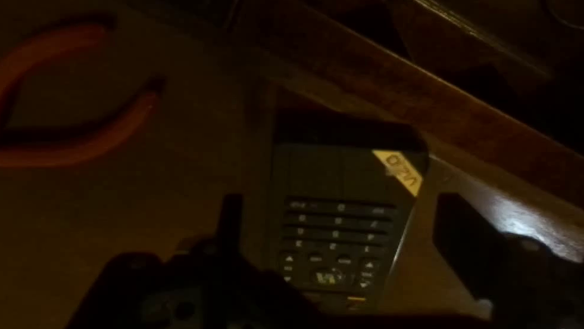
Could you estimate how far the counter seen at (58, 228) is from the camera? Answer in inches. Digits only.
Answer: 8.5
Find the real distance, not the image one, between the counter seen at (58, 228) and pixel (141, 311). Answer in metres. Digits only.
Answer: 0.149
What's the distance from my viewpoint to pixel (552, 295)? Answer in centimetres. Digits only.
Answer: 9.6
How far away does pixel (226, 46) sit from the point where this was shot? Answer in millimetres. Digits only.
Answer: 155
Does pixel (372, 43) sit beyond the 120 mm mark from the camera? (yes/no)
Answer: Yes.
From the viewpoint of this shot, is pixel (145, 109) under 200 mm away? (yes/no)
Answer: Yes.
